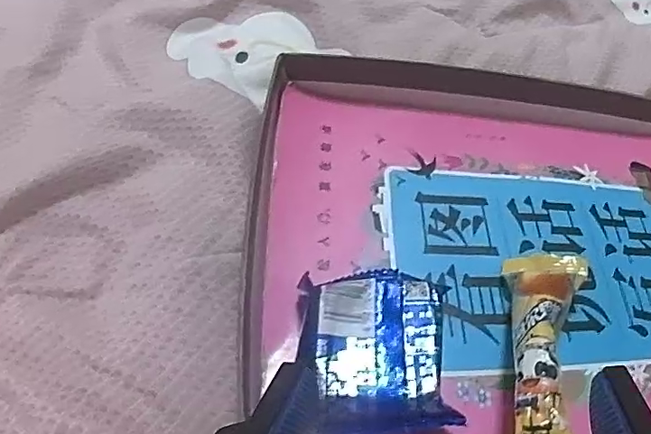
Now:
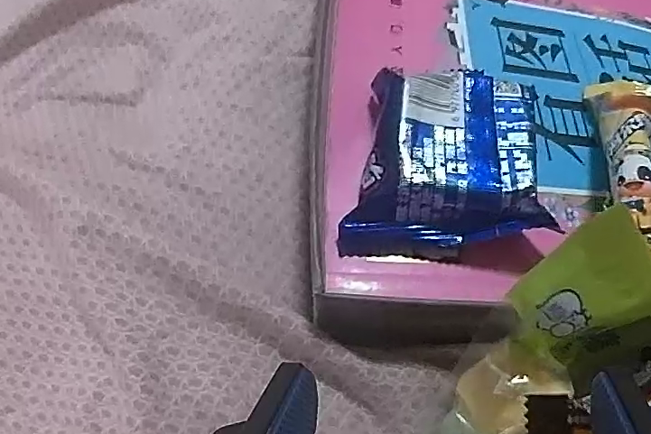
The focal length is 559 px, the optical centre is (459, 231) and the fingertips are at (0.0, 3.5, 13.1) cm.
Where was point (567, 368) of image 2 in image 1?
out of view
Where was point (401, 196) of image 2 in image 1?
[320, 405]
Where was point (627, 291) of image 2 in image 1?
out of view
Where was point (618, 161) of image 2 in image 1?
[520, 354]
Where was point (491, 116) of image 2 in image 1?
[400, 323]
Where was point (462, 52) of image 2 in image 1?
[386, 238]
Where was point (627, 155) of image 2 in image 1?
[528, 350]
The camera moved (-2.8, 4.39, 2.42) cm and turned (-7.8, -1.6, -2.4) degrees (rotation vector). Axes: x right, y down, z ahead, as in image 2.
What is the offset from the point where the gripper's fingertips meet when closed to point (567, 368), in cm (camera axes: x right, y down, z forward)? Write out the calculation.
Match in image 1: out of view, so can't triangulate
Depth ≈ 14.4 cm
Right of the camera ≈ 2.9 cm
Down from the camera ≈ 3.7 cm
Offset = (right, down, depth) − fingertips = (2.9, 3.7, 14.4) − (0.0, 3.5, 13.1) = (2.9, 0.2, 1.3) cm
Would the fingertips close on that exact spot? maybe
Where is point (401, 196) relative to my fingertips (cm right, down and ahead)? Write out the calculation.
Match in image 1: (320, 405)
Lens distortion: too large to triangulate
Depth ≈ 16.8 cm
Right of the camera = (x − centre x) × depth / focal length = (401 − 459) × 16.8 / 559 = -1.7 cm
Down from the camera = (y − centre y) × depth / focal length = (196 − 231) × 16.8 / 559 = -1.1 cm
Offset = (right, down, depth) − fingertips = (-1.7, -1.1, 16.8) − (0.0, 3.5, 13.1) = (-1.7, -4.6, 3.7) cm
Would the fingertips close on that exact spot? no
